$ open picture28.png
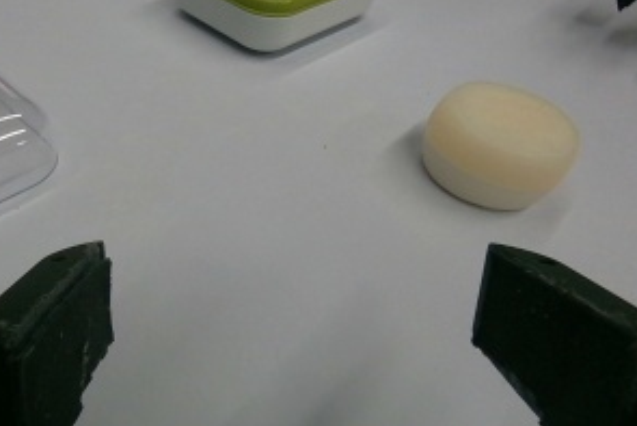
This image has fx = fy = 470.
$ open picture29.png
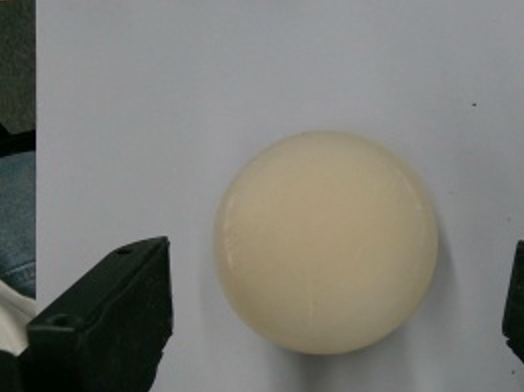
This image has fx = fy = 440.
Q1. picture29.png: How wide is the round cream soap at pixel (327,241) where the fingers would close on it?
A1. about 62 mm

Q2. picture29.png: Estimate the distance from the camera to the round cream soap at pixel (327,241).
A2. about 118 mm

